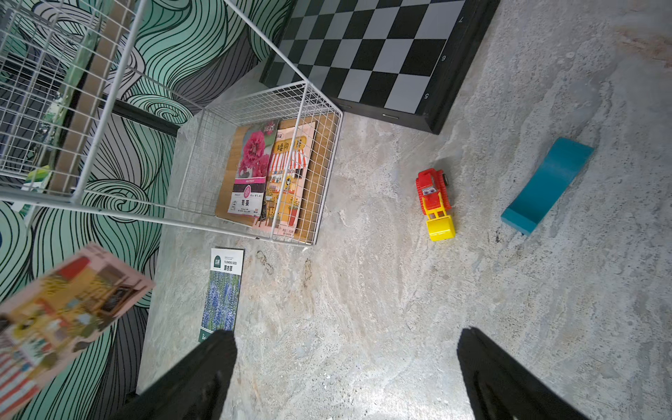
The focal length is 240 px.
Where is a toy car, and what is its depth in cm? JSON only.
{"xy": [430, 181], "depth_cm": 24.8}
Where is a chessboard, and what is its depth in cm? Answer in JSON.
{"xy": [386, 54], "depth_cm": 29.6}
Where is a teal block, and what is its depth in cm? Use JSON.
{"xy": [568, 155], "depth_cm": 19.3}
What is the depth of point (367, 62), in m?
0.312
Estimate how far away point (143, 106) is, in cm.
70.2
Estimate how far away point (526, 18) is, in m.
0.248
